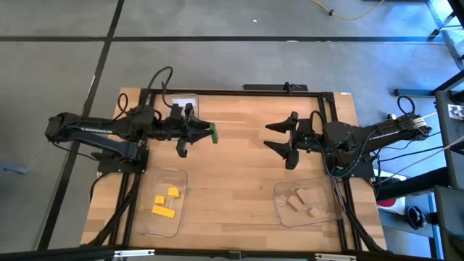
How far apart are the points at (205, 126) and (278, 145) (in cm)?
22.8
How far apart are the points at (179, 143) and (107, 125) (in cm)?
24.4
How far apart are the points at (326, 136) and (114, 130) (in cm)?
61.4
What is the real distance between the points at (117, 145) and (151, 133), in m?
0.275
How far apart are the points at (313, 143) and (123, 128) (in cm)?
56.8
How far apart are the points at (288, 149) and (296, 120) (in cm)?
10.8
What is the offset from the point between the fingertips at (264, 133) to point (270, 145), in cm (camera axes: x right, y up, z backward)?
1.4, -3.4, 2.6
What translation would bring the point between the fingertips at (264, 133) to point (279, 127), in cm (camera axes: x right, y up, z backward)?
4.8, 2.0, -1.6
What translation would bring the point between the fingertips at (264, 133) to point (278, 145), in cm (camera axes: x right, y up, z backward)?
3.3, -3.3, 3.6
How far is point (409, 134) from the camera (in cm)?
70.7
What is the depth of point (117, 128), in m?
0.698
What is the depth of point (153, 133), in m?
0.697
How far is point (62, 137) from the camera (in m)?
0.707
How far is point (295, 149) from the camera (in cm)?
65.0
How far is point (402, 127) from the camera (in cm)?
67.8
